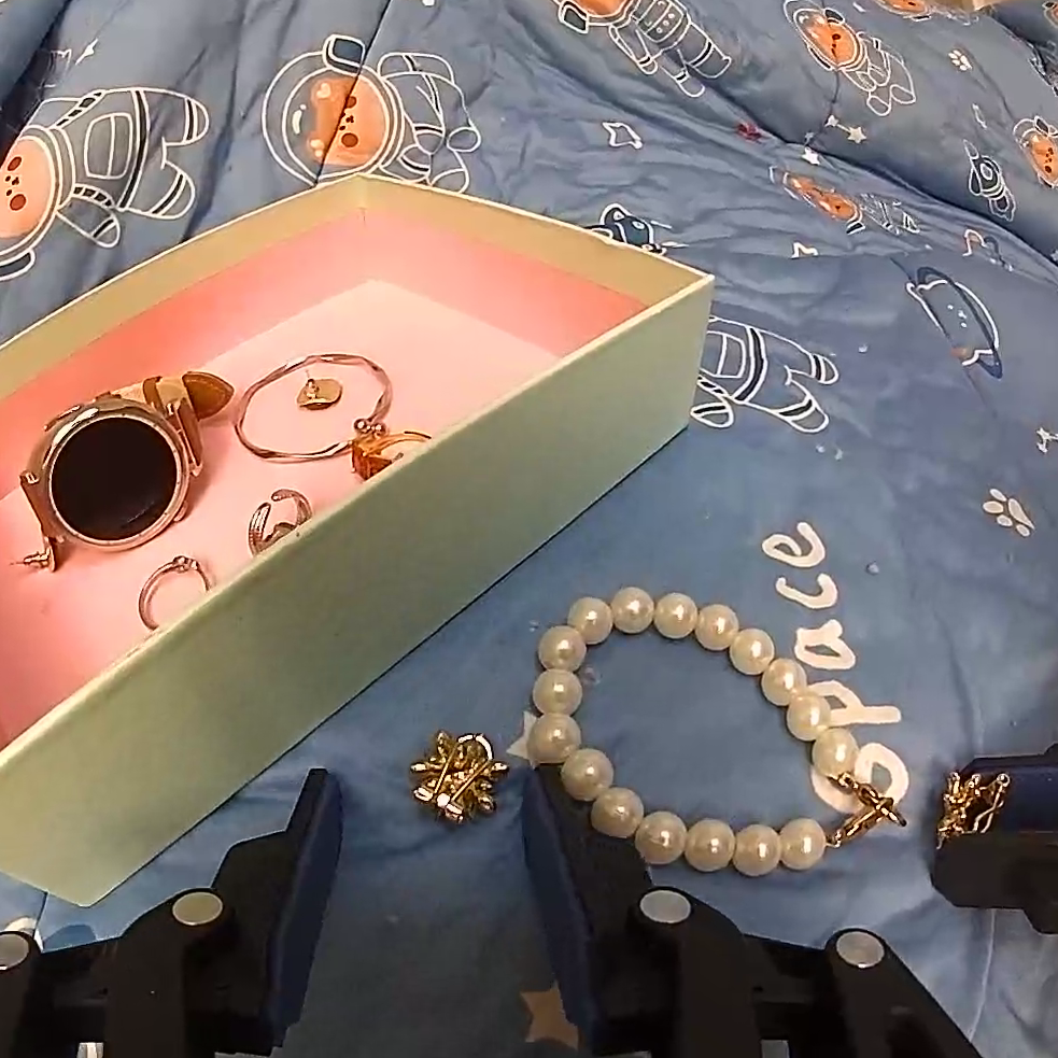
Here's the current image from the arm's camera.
Input: Would you mind estimating how wide the small gold ornament near 457,775 is? Answer in centimeters.
Output: 1.5cm
Input: Quick check: how far is the pale green box near 188,717 from the blue quilt near 984,454? Answer in centimeters.
Output: 24.6cm
